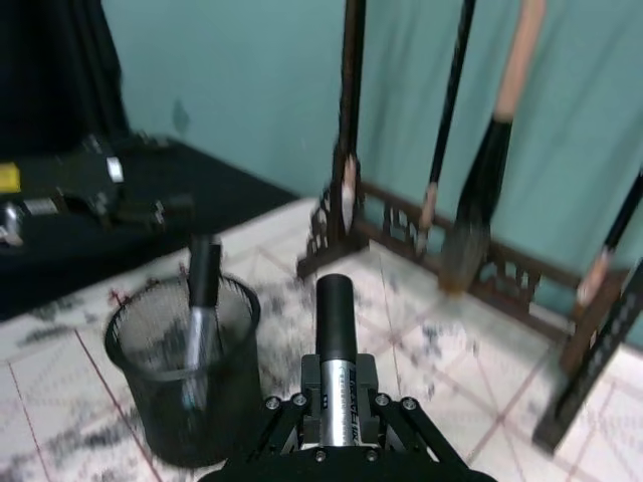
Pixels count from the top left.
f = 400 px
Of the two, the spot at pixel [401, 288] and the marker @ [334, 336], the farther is the spot at pixel [401, 288].
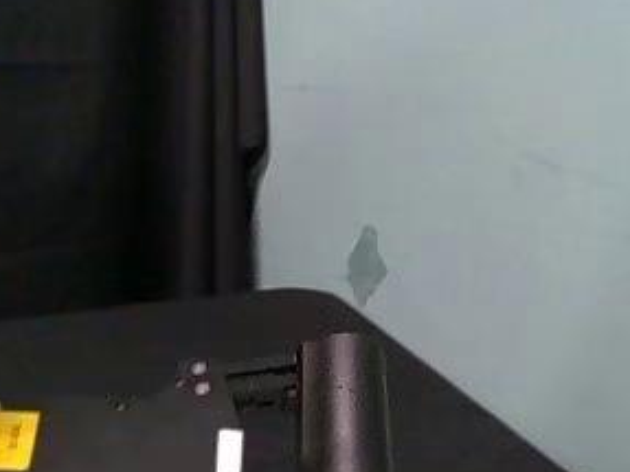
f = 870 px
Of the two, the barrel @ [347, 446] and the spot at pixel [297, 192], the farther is the spot at pixel [297, 192].
